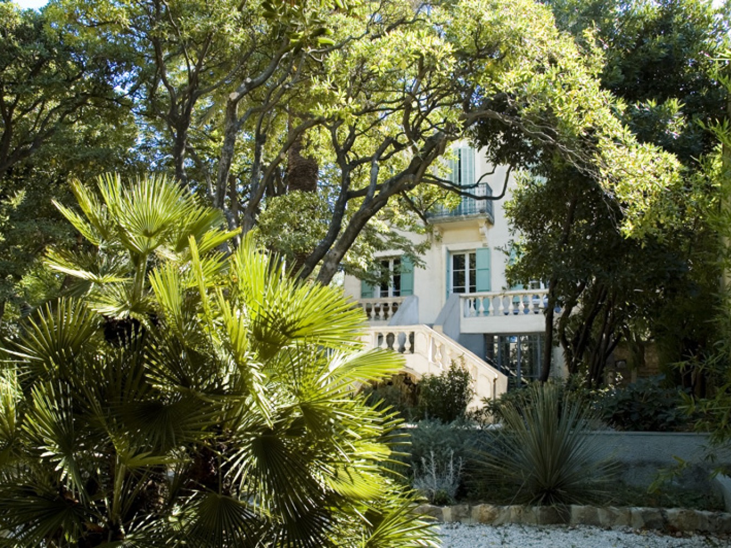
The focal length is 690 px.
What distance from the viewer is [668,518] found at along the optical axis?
20.5 ft

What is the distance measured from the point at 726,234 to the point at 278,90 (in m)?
8.01

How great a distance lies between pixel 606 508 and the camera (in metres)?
6.40

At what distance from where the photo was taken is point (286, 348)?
3.60m

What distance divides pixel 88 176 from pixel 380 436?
12.4 metres

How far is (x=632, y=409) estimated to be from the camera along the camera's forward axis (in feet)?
30.2

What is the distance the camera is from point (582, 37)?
36.7 ft

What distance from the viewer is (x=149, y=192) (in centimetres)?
417

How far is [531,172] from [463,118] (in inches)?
127

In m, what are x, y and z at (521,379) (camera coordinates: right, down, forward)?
(4.11, 2.79, 18.13)

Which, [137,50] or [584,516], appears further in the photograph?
[137,50]

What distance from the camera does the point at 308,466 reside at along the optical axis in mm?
3401

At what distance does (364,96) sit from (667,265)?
18.9 feet

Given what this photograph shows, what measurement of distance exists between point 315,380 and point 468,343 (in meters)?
16.5

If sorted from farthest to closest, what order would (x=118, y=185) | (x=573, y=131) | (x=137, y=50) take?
(x=137, y=50), (x=573, y=131), (x=118, y=185)

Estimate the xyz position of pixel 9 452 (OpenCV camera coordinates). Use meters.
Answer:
(-1.67, 0.84, 3.20)

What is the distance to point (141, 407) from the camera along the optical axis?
3366 millimetres

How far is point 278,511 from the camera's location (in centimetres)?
323

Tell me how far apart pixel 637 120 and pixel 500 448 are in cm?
590

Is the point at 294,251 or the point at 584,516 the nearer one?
the point at 584,516

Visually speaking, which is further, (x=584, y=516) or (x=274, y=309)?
(x=584, y=516)

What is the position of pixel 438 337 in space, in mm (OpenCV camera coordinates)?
(1683, 1467, 15898)

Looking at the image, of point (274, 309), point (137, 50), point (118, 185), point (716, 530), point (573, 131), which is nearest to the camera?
point (274, 309)
